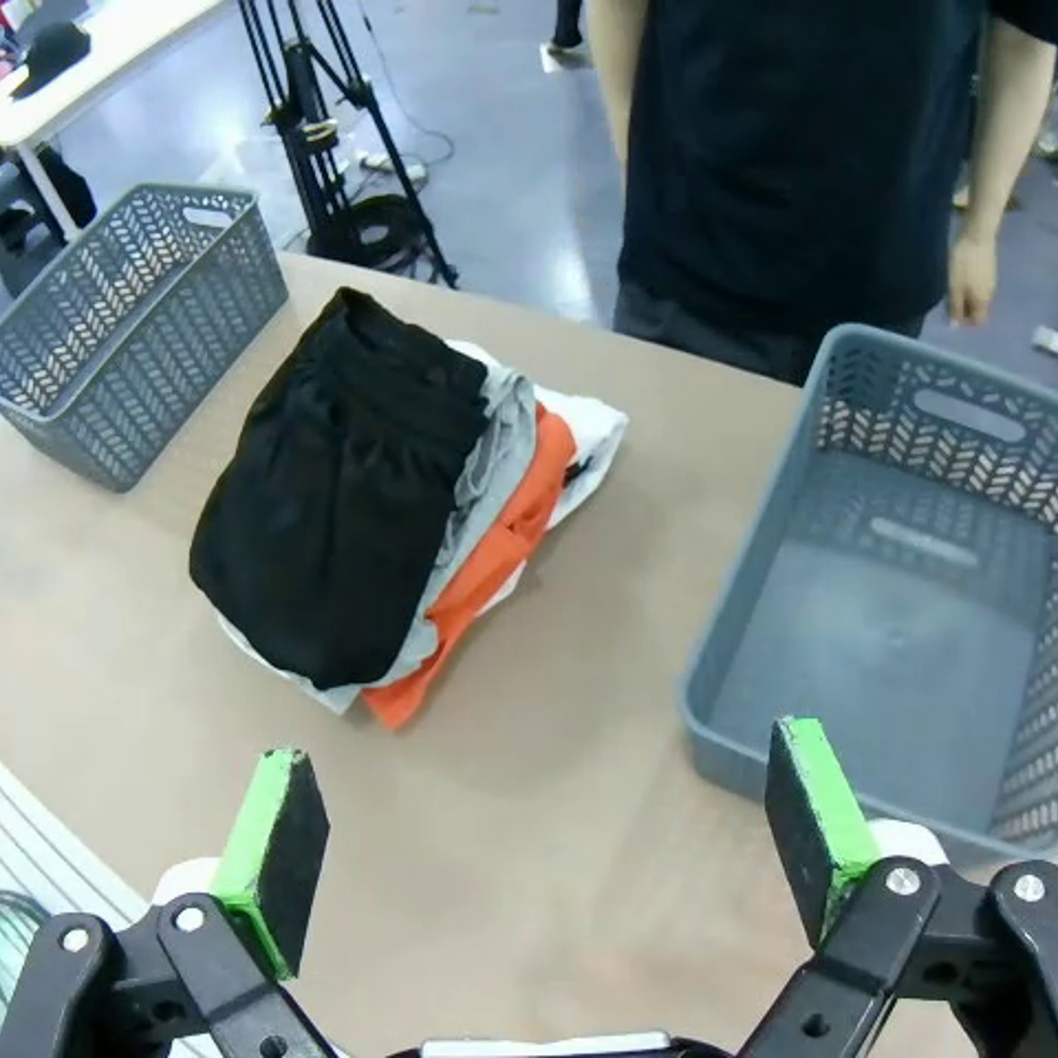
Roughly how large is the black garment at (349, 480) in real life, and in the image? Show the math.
Physical size: about 22.4 cm
Opposite edges: (265, 657), (421, 329)
Size in the image = sqrt((421 - 265)^2 + (657 - 329)^2) = 363 px
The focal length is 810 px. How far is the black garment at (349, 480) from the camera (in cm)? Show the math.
Distance from the camera = focal length * physical size / size in the image = 810 * 22.4 / 363 = 50.0 cm
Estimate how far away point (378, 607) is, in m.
0.46
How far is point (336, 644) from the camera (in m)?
0.45
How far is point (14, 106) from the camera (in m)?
1.38
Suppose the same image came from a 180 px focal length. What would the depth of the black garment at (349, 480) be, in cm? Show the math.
Distance from the camera = focal length * physical size / size in the image = 180 * 22.4 / 363 = 11.1 cm
